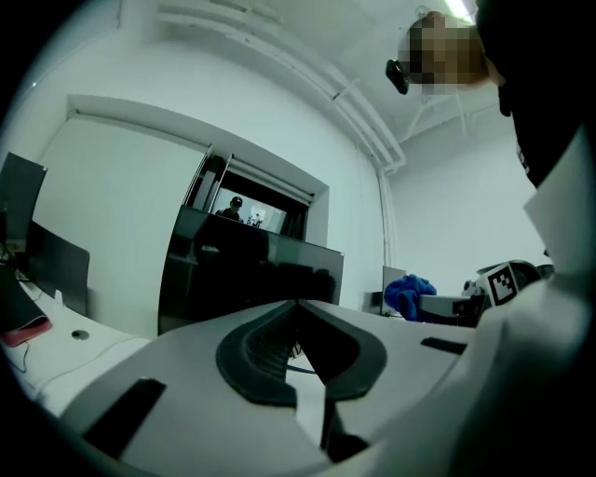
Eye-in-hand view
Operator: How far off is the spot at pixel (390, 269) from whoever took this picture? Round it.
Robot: around 1.02 meters
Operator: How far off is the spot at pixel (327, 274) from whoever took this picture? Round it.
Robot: around 0.53 meters
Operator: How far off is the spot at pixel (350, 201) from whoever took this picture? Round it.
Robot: around 1.20 meters
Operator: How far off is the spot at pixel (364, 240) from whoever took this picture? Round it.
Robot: around 1.25 meters
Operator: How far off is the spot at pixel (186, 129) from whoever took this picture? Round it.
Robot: around 0.56 meters
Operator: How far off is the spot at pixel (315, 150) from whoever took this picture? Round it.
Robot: around 1.04 meters
